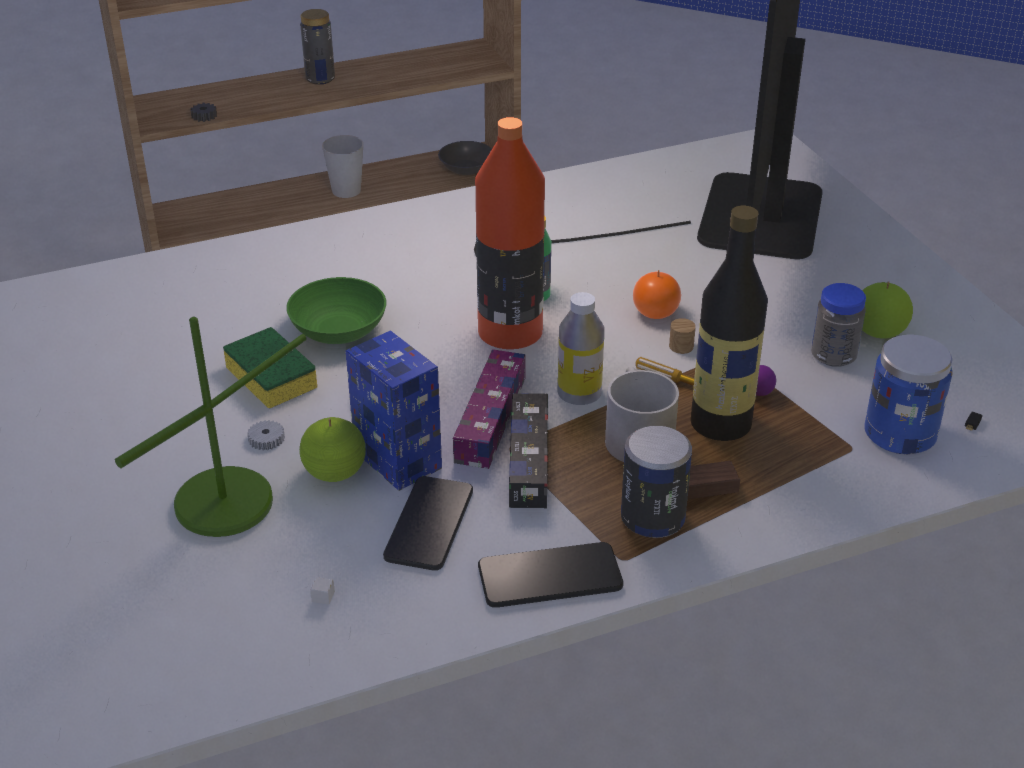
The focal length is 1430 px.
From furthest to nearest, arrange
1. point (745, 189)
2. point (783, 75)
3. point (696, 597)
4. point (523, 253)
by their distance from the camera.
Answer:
point (745, 189) > point (783, 75) > point (523, 253) > point (696, 597)

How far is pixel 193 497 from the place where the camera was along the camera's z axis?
1.65 m

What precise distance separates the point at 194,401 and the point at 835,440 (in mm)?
804

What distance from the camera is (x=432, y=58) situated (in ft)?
9.89

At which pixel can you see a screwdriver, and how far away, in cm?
(663, 369), 184.3 cm

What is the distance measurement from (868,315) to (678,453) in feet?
1.52

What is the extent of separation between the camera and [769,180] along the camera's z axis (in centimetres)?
210.6

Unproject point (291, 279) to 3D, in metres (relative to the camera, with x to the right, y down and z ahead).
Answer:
(-0.315, -0.149, 2.040)

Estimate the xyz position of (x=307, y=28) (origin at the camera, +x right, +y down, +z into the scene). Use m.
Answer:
(-0.406, -0.706, 2.839)

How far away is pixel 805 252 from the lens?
81.80 inches

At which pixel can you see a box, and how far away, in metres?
[395,408], 1.608 metres

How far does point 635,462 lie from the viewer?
1560 millimetres

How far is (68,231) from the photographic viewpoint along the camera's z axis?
135.65 inches

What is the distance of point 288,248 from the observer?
82.92 inches

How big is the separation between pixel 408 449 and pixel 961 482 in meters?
0.65

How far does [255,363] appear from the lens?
182.3 centimetres

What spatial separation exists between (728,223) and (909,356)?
20.57 inches

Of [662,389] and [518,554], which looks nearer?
[518,554]

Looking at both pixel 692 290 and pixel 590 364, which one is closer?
pixel 590 364
